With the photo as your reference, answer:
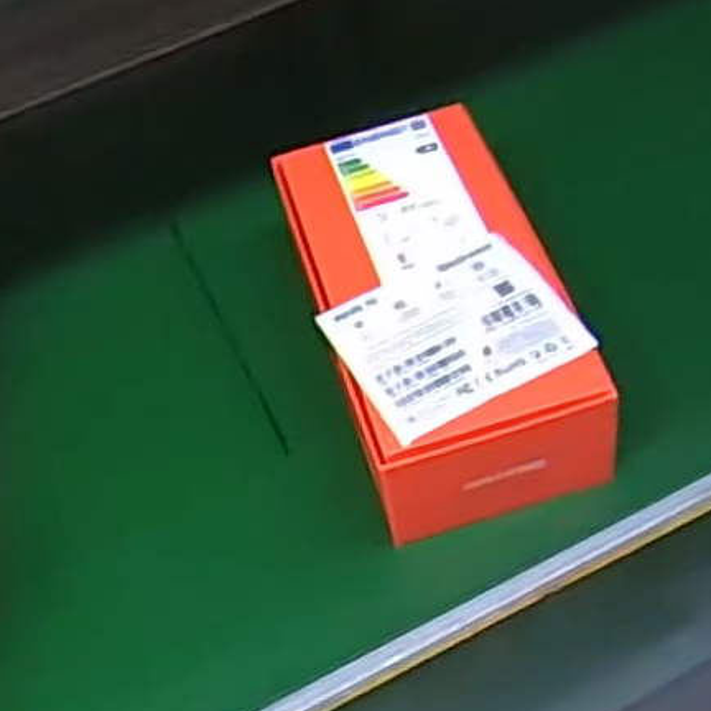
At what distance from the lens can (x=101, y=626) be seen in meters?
0.45

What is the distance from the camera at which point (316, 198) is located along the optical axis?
1.633ft

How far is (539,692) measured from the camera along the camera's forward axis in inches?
15.01

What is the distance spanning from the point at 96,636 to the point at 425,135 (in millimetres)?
260

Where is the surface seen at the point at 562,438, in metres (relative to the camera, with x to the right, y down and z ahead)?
(0.078, 0.032, 0.425)

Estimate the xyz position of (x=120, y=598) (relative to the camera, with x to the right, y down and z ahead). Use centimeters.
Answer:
(-9.5, 9.8, 45.2)

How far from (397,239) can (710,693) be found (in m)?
0.23

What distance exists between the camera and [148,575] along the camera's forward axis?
1.490 ft

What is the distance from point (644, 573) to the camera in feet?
1.39

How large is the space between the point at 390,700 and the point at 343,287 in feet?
0.54

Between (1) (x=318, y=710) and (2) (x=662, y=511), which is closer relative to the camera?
(1) (x=318, y=710)

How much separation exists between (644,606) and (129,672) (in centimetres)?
20.2

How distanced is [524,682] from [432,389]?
110mm

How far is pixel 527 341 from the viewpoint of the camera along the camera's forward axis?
42.5 centimetres

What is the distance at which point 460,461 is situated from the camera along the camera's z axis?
0.42 m

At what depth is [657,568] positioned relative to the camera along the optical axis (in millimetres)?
425

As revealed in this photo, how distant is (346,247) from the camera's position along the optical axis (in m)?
0.47

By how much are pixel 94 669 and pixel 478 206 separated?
0.25 m

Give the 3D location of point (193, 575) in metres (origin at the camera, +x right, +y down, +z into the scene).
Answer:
(-0.066, 0.090, 0.454)
